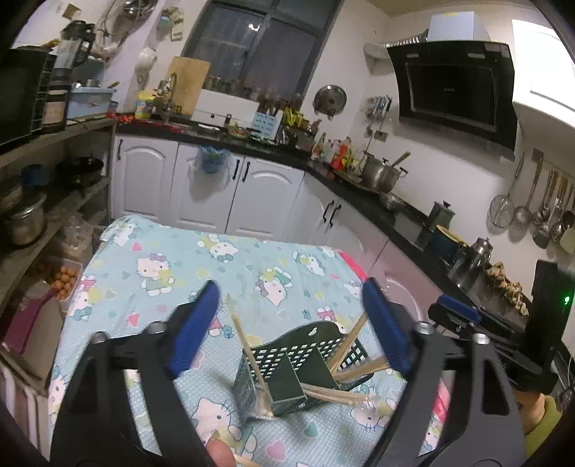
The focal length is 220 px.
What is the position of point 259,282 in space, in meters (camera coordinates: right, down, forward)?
(-0.066, 0.127, 0.513)

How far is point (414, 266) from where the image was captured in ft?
2.098

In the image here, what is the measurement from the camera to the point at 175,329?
2.77 inches

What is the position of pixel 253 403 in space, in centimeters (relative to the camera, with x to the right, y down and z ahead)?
(-3.6, 19.1, 18.5)

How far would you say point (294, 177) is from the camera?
1428mm

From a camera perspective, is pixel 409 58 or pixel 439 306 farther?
pixel 409 58

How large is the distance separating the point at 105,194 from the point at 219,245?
105.5 cm

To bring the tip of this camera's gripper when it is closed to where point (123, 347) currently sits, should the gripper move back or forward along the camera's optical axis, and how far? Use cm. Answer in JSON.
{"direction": "back", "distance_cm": 7.3}

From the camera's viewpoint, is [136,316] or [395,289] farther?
[395,289]

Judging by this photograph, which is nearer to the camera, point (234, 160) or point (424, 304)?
point (424, 304)

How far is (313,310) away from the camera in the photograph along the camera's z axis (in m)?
0.495

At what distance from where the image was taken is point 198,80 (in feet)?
4.367

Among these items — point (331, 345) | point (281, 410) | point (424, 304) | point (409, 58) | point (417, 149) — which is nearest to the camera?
point (281, 410)

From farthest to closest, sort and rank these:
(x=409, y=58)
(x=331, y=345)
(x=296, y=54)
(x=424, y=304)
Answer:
1. (x=296, y=54)
2. (x=409, y=58)
3. (x=424, y=304)
4. (x=331, y=345)

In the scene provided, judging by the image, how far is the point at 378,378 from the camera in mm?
350

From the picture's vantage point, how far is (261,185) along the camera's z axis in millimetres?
1389

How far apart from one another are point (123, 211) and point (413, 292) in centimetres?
161.7

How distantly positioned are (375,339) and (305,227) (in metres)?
0.949

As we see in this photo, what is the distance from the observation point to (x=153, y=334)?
65mm

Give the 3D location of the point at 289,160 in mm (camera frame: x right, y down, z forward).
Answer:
(13, -437, 1368)

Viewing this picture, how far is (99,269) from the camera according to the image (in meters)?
0.343

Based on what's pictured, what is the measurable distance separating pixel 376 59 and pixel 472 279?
2.146 metres

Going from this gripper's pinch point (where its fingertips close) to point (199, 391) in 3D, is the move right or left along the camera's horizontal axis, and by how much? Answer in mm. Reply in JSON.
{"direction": "left", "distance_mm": 129}

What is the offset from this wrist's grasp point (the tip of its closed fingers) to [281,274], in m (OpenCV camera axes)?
(-0.014, 0.084, 0.445)

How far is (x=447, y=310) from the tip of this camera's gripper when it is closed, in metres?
0.159

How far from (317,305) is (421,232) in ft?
2.095

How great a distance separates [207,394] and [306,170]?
135.4 cm
